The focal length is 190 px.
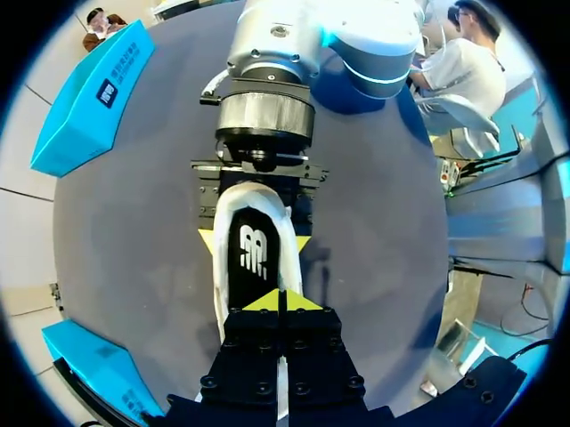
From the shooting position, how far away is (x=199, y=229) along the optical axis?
0.175 m

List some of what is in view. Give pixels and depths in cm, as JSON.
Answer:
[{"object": "table", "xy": [126, 232], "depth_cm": 23.0}]

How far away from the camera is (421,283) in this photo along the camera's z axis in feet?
0.807

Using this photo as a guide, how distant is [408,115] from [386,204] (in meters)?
0.210

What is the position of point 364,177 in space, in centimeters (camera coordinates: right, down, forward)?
(12.0, -6.0, 25.6)

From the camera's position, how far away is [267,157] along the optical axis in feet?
0.398

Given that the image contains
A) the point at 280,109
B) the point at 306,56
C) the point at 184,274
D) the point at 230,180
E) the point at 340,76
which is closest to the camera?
the point at 280,109

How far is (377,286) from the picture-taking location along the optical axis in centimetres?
24.2

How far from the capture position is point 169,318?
0.222 metres

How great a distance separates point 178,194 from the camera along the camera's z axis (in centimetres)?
24.0

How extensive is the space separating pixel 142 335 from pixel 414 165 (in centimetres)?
57.0

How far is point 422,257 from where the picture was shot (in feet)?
0.820

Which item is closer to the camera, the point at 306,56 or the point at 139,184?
the point at 306,56

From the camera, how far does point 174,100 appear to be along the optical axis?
254 millimetres

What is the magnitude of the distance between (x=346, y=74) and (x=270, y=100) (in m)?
0.308

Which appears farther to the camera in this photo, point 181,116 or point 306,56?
point 181,116

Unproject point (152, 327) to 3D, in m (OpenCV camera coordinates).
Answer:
(-0.219, 0.184, 0.218)

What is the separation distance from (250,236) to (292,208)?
0.172 ft
